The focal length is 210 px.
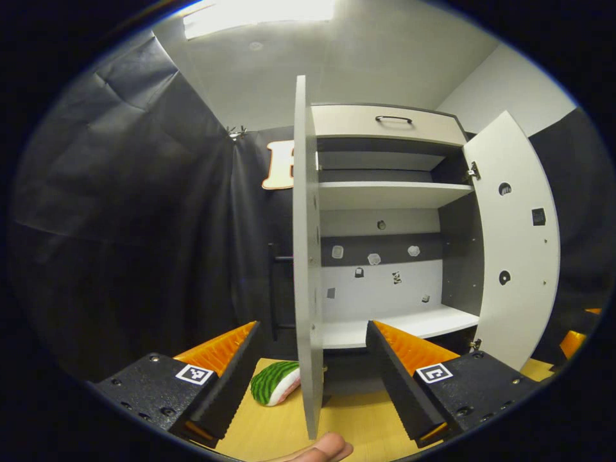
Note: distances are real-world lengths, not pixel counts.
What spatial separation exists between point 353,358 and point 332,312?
246 mm

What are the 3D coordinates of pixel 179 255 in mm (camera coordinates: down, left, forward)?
(84, 409, 556)

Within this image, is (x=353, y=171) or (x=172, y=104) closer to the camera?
(x=172, y=104)

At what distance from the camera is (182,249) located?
0.573m

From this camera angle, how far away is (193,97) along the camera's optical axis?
51.3cm

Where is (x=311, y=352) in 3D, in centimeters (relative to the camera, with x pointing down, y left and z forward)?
(16.3, -0.3, 20.4)

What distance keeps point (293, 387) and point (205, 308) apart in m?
0.468

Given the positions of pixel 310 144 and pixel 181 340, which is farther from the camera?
pixel 181 340

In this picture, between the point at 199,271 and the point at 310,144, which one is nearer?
the point at 310,144

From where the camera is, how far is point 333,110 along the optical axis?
500 millimetres

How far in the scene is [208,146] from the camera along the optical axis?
70.4 centimetres

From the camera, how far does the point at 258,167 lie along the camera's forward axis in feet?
3.092

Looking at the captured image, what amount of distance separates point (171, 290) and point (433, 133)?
3.085 ft

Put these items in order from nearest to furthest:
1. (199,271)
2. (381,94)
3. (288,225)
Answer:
(199,271)
(288,225)
(381,94)

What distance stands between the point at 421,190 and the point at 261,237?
0.675 meters

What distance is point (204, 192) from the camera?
0.710 meters

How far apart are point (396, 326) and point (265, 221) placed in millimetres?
707

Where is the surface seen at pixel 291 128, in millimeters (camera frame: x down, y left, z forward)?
(-610, 90, 954)

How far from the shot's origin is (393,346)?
0.327 ft

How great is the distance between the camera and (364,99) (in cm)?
161.0

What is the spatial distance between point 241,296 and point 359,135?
0.866 meters

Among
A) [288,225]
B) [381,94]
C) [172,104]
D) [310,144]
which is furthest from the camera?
[381,94]

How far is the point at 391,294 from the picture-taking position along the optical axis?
698 millimetres
